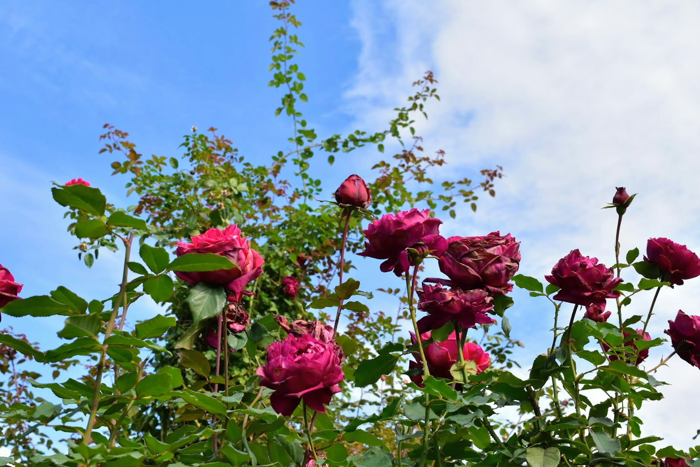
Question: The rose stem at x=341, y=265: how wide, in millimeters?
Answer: 5 millimetres.

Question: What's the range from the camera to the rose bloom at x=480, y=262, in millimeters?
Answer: 948 millimetres.

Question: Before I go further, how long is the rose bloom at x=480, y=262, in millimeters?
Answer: 100 millimetres.

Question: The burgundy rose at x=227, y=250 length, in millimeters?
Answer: 93 millimetres.

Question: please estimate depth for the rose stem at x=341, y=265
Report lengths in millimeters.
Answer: 1073 millimetres.

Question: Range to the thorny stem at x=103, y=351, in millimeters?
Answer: 798 millimetres.

